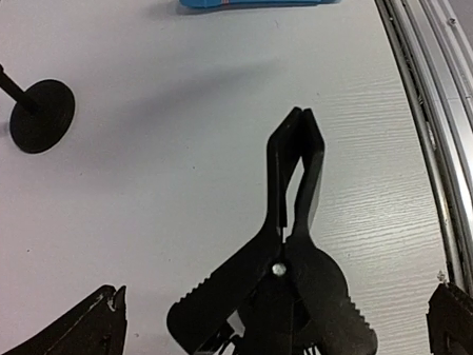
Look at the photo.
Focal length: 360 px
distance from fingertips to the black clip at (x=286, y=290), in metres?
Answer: 0.017 m
